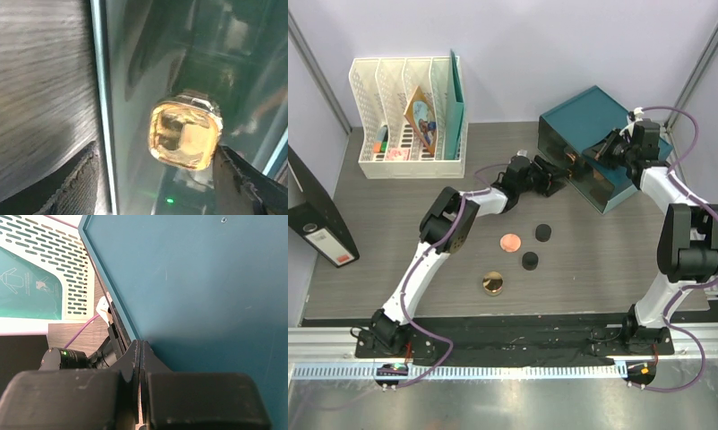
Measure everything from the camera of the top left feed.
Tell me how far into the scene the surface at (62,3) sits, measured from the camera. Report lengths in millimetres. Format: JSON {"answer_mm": 110}
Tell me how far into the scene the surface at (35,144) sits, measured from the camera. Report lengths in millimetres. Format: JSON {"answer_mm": 120}
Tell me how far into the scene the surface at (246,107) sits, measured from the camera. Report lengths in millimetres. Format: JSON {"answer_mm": 138}
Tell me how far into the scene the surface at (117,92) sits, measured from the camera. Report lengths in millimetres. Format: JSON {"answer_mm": 157}
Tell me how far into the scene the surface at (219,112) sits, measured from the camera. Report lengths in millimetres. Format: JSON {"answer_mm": 135}
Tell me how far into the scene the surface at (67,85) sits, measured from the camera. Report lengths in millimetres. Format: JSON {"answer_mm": 131}
